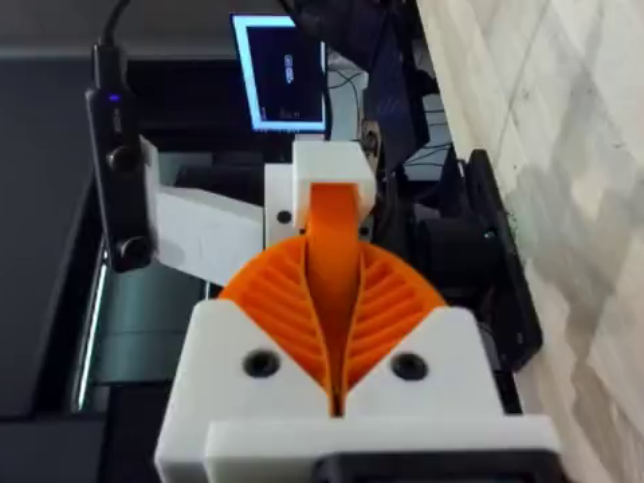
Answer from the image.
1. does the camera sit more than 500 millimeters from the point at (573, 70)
nope
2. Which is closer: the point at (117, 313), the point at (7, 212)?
the point at (7, 212)
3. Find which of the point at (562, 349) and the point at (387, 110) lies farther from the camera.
the point at (387, 110)
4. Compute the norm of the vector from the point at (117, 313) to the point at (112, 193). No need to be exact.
4028 millimeters
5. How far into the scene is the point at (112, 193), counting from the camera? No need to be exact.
313 millimeters
